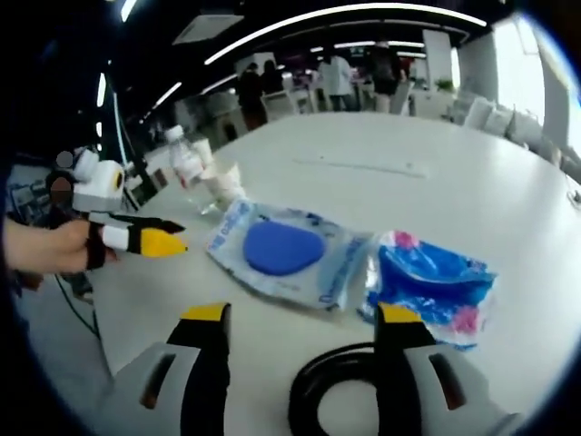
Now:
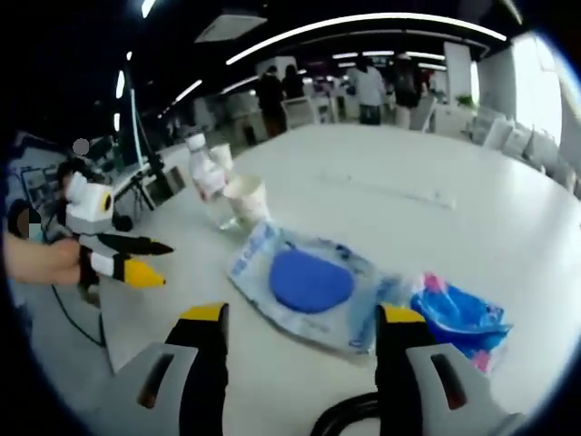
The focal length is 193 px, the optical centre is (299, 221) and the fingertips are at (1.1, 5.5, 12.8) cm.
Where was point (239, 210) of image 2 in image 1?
[215, 190]
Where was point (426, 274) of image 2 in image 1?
[397, 233]
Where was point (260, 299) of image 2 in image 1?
[235, 267]
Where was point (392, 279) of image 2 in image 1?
[362, 238]
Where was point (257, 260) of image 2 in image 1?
[233, 234]
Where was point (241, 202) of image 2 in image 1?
[217, 181]
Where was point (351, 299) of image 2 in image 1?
[322, 259]
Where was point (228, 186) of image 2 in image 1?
[205, 171]
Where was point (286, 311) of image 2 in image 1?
[259, 275]
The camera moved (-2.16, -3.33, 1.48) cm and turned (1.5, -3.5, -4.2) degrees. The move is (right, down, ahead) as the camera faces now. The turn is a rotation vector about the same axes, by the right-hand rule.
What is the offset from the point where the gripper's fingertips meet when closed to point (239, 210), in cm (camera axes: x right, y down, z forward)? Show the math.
In image 1: (215, 190)
Lens distortion: too large to triangulate
Estimated depth ≈ 26.9 cm
Right of the camera ≈ -8.7 cm
Down from the camera ≈ -1.6 cm
Offset = (right, down, depth) - fingertips = (-8.7, -1.6, 26.9) - (1.1, 5.5, 12.8) = (-9.8, -7.1, 14.1) cm
Between the fingers? no
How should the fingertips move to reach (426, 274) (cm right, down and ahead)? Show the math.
In image 1: (397, 233)
Lens distortion: too large to triangulate
Estimated depth ≈ 17.6 cm
Right of the camera ≈ 14.2 cm
Down from the camera ≈ 6.0 cm
Offset = (right, down, depth) - fingertips = (14.2, 6.0, 17.6) - (1.1, 5.5, 12.8) = (13.1, 0.5, 4.8) cm
Between the fingers? no
